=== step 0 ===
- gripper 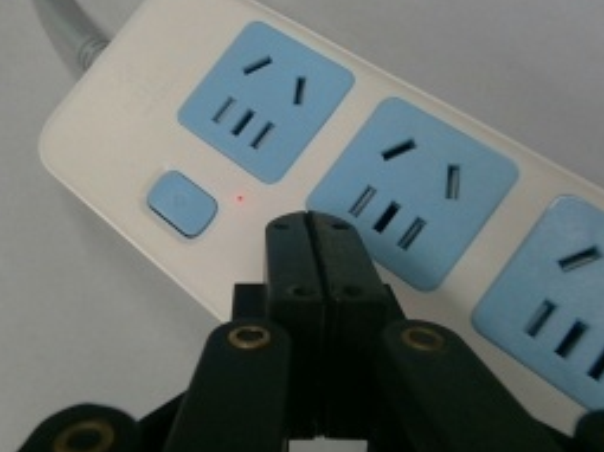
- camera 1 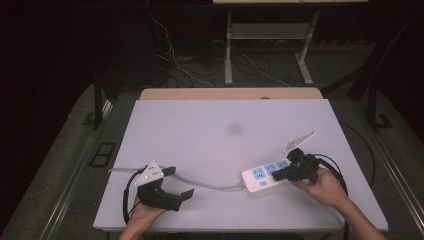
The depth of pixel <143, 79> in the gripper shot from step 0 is 5.3 inches.
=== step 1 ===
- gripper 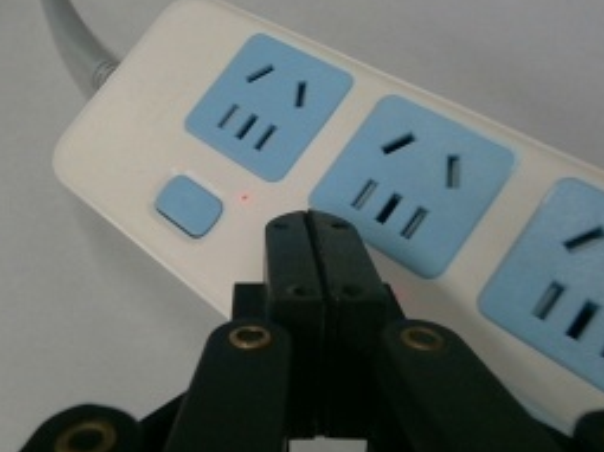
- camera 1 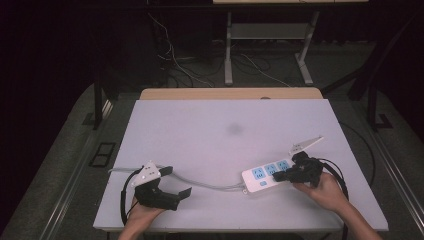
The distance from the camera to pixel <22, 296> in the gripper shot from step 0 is 6.2 inches.
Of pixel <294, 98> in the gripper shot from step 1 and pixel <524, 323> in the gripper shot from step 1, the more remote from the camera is pixel <294, 98> in the gripper shot from step 1.
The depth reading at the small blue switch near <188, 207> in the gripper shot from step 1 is 5.0 inches.
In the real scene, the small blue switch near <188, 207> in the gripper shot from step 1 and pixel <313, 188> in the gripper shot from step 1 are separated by 1.3 inches, point to point.
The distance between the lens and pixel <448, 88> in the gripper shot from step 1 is 6.1 inches.
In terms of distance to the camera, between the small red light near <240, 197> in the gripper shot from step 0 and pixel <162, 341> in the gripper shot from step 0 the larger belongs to pixel <162, 341> in the gripper shot from step 0.
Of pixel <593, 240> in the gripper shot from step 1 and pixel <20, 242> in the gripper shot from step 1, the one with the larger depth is pixel <20, 242> in the gripper shot from step 1.
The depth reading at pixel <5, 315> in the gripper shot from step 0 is 6.2 inches.
